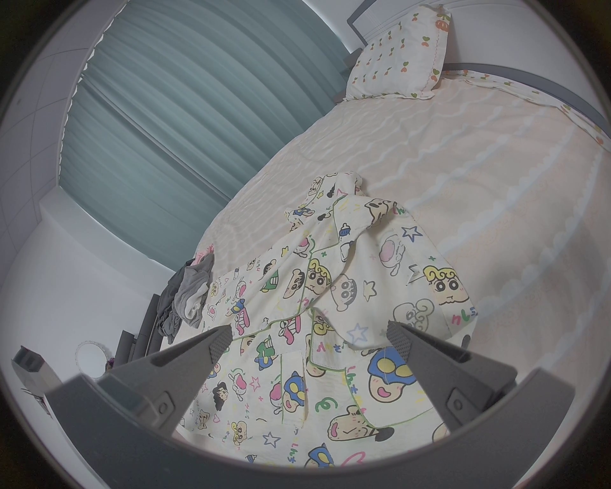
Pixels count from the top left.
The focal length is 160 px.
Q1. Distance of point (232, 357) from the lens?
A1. 0.261 m

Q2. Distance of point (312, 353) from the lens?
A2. 0.158 m

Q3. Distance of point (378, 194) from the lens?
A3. 0.250 m

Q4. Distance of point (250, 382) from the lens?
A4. 0.205 m

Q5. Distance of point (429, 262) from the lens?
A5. 0.144 m

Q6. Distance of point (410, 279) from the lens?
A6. 0.148 m

